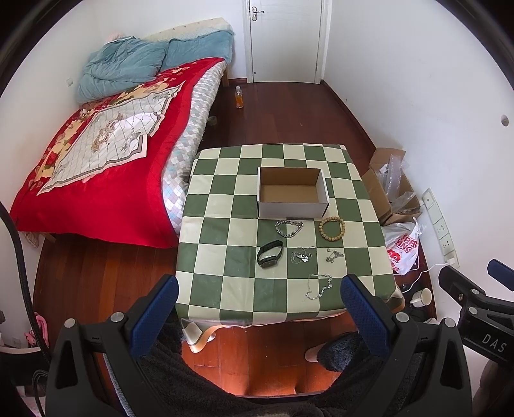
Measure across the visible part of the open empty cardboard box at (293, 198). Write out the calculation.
True span ≈ 14.0 cm
Edge pixels: (293, 167), (293, 218)
Apparent span = 218 - 167 = 51 px
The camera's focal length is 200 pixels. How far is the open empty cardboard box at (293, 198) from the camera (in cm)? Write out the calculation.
Distance from the camera = focal length * true span / apparent span = 200 * 14.0 / 51 = 54.9 cm
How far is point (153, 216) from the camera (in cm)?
59.3
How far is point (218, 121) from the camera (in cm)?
151.8
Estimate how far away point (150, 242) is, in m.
0.716
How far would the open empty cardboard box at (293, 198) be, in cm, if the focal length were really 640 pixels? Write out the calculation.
Distance from the camera = focal length * true span / apparent span = 640 * 14.0 / 51 = 175.7 cm
